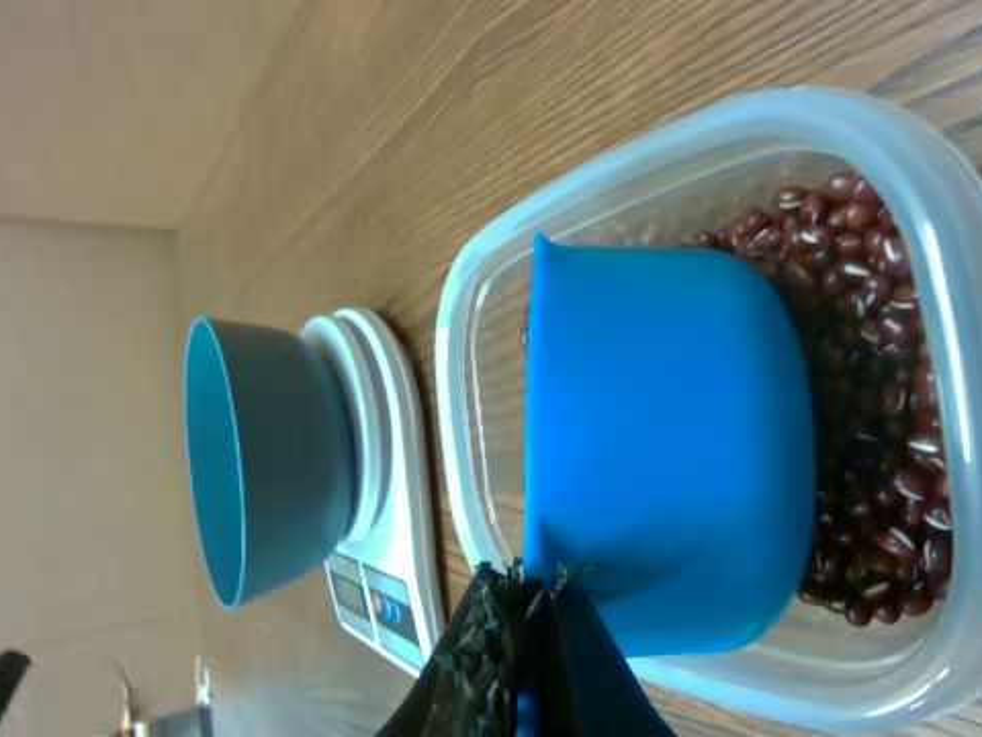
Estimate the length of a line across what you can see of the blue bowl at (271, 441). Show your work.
Actual size: about 14.0 cm
Opposite edges: (254, 325), (286, 581)
Apparent size = sqrt((286 - 254)^2 + (581 - 325)^2) = 258 px
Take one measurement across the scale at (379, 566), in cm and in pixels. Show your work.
Actual size: about 21.7 cm
Opposite edges: (353, 307), (390, 659)
Apparent size = sqrt((390 - 353)^2 + (659 - 307)^2) = 354 px
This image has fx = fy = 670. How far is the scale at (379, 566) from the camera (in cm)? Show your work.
Distance = focal length * actual size / apparent size = 670 * 21.7 / 354 = 41.1 cm
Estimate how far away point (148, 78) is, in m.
0.62
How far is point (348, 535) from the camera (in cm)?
39.2
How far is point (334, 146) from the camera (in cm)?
48.6
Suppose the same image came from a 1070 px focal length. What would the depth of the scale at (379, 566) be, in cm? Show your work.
Distance = focal length * actual size / apparent size = 1070 * 21.7 / 354 = 65.6 cm
